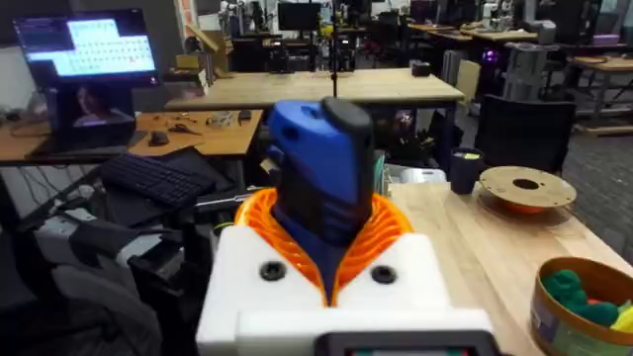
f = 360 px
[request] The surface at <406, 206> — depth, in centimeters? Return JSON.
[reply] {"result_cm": 87.4}
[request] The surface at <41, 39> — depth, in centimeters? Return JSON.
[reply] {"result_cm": 178.4}
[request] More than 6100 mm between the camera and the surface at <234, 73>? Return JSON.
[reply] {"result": false}
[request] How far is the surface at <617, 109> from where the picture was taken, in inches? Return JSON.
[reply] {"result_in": 154.2}
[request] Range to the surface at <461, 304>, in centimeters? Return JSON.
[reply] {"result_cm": 59.6}
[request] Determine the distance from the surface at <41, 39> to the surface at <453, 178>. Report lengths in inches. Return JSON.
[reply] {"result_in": 80.3}
